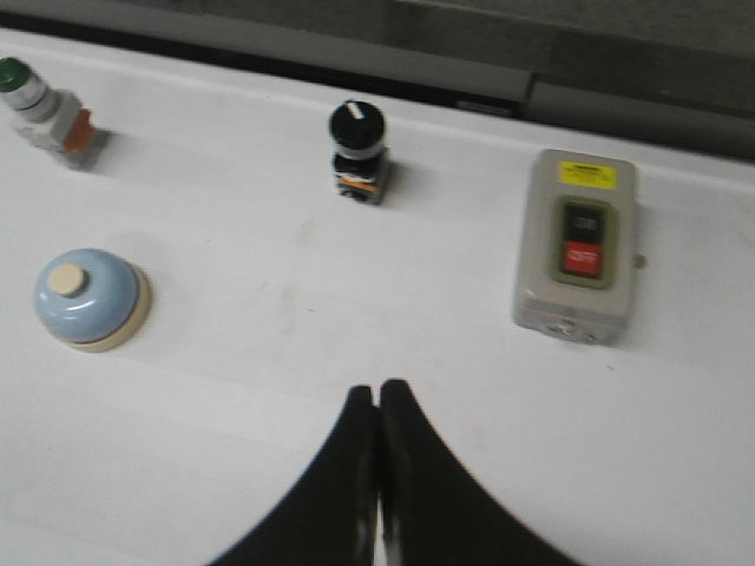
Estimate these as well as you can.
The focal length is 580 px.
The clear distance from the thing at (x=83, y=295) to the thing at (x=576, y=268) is 22.4 cm.
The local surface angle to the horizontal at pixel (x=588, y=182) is 2 degrees.
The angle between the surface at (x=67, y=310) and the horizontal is 27 degrees.
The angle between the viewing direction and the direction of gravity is 22 degrees.
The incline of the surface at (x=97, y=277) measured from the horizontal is 25 degrees.
